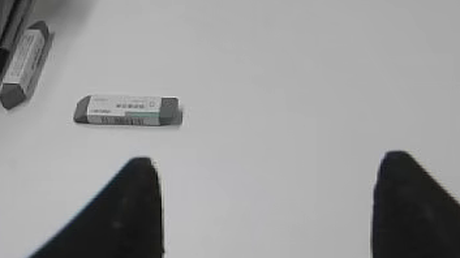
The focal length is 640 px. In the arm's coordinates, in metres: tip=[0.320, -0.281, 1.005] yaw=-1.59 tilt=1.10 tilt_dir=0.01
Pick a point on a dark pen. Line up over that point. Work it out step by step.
Dark pen: pixel (21, 5)
Going straight down, the gripper lands: below the image
Gap right in the image ≈ -0.171 m
Gap up in the image ≈ 0.251 m
Image right, in the arm's axes = (cos(yaw), sin(yaw)) = (cos(-1.59), sin(-1.59)) = (-0.019, -1.000)
Image up, in the arm's axes = (-sin(yaw), cos(yaw)) = (1.000, -0.019)
Move = gap right · image right + gap up · image up = -0.171 · (-0.019, -1.000) + 0.251 · (1.000, -0.019) = (0.254, 0.166) m
Goal = tip + move = (0.320, -0.281) + (0.254, 0.166) = (0.574, -0.115) m
Length of the move = √(0.254² + 0.166²) = 0.303 m
Lined up before moving (within 0.02 m)? 0.303 ≥ 0.02, so no
